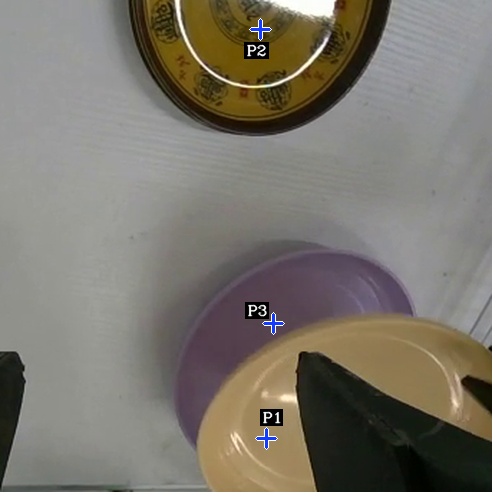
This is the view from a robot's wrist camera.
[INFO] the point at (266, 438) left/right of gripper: Right.
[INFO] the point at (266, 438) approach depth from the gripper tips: 8.6 cm.
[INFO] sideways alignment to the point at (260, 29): Right: 5.5 cm.
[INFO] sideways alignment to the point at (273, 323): Right: 7.7 cm.
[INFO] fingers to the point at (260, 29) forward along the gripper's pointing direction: 24.5 cm.
